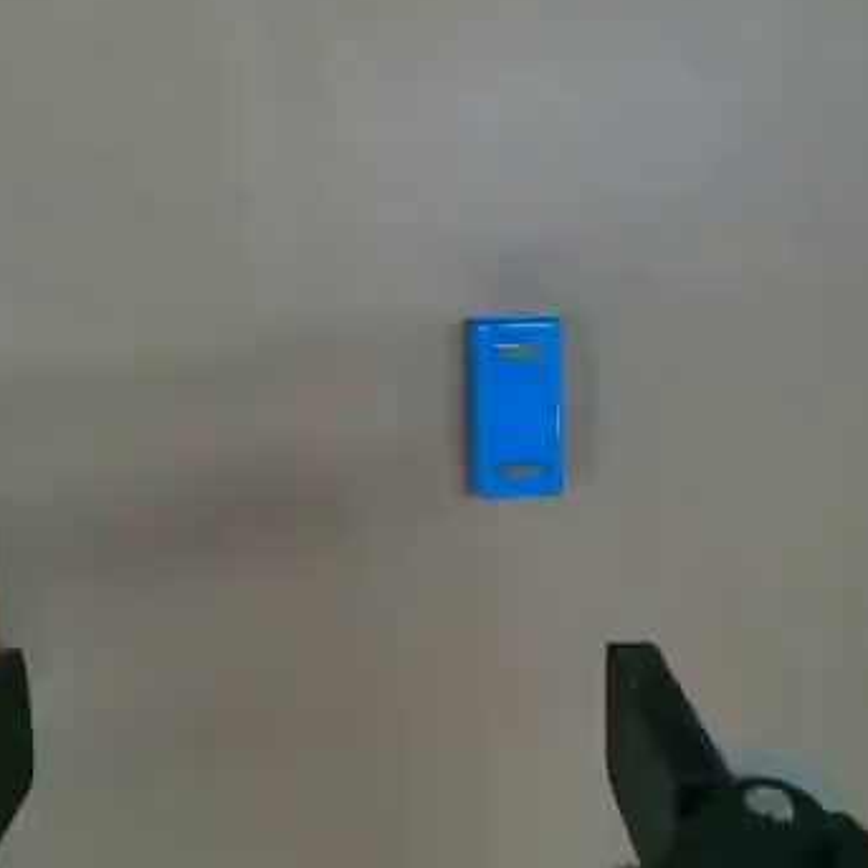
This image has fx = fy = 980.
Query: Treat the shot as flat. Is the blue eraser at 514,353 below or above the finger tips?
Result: above
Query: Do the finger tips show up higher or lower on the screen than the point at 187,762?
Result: higher
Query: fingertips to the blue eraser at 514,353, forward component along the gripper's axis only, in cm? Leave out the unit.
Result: 42.9
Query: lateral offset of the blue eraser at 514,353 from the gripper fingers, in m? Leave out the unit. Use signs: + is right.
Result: +0.087
